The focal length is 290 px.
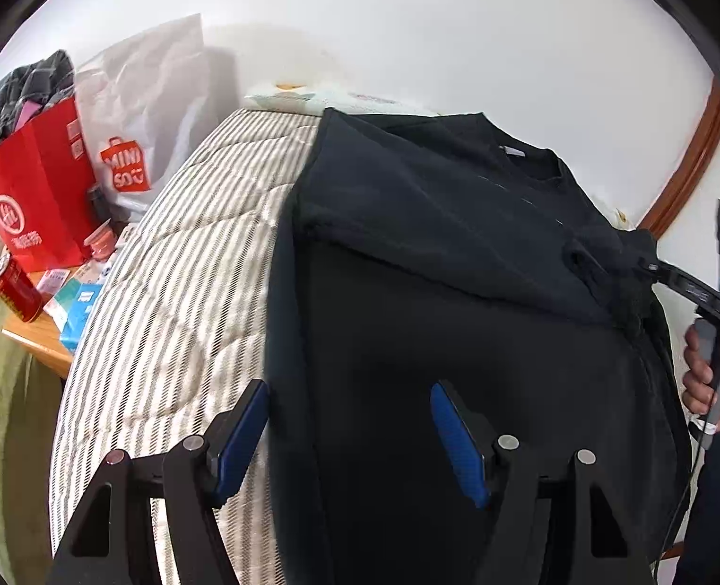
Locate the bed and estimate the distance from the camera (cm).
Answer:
[176, 245], 17.6 cm

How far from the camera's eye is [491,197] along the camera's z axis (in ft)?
0.915

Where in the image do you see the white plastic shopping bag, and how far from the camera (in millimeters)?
[137, 123], 248 millimeters

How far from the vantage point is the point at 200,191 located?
21.4 centimetres

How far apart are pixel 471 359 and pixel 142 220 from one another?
0.867 ft

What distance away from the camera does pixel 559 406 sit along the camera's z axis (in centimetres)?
15.2

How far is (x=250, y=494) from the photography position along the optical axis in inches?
4.06

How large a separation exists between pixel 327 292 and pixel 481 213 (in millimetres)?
178

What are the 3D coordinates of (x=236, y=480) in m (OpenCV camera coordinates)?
(-0.035, 0.053, 0.065)

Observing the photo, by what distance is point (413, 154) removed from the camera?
279mm

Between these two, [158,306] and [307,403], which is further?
[158,306]

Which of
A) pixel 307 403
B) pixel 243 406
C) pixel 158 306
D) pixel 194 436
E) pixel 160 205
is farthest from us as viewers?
pixel 160 205

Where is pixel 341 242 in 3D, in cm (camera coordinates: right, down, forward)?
(-1.2, -3.1, 18.2)

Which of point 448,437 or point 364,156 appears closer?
point 448,437

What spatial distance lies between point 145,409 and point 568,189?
23.38 inches

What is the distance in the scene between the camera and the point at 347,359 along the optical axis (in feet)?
0.477

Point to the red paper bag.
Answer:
(39, 193)

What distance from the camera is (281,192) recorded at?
0.759 feet

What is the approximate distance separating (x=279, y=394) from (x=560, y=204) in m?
0.481

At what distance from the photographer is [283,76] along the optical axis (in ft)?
1.112
